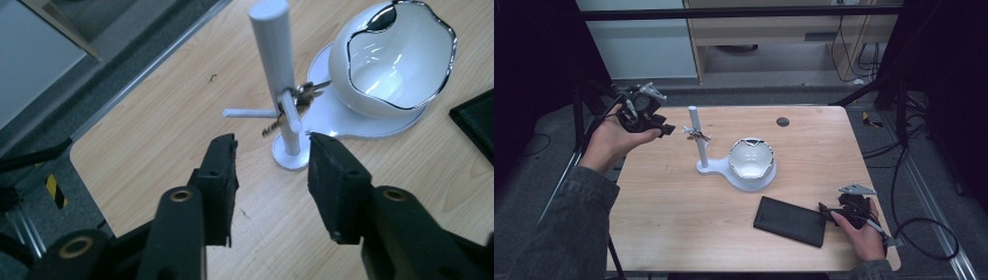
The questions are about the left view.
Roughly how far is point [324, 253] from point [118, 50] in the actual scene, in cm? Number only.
142
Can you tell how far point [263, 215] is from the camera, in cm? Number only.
35
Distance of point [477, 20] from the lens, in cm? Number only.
37
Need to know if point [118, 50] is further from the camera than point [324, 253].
Yes
